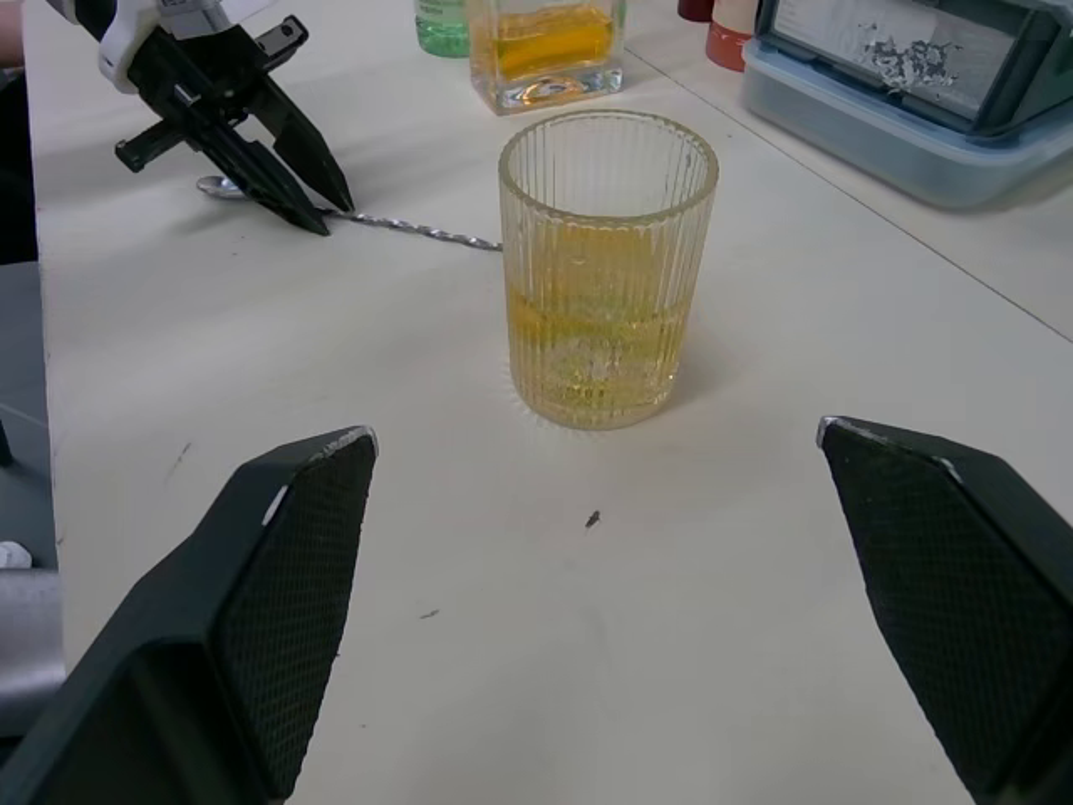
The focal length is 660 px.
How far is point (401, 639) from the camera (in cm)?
19.6
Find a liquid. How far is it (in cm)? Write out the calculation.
Position in the image: (560, 37)
Edge pixels: (495, 50), (612, 26)
Size in pixels = sqrt((612 - 495)^2 + (50 - 26)^2) = 119 px
Physical size ≈ 7.4 cm
Distance from the camera = focal length * physical size / size in pixels = 660 * 7.4 / 119 = 41.0 cm
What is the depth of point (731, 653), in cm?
19.3
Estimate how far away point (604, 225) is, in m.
0.184
